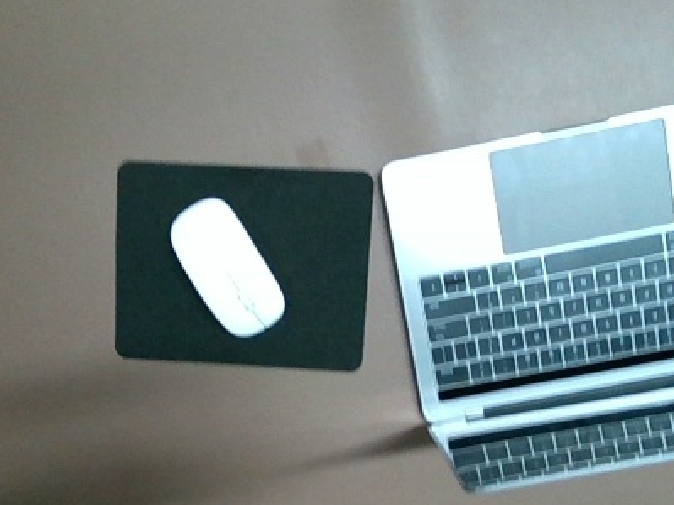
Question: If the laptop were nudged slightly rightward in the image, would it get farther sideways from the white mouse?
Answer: Yes.

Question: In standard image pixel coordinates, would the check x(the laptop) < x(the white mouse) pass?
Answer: No.

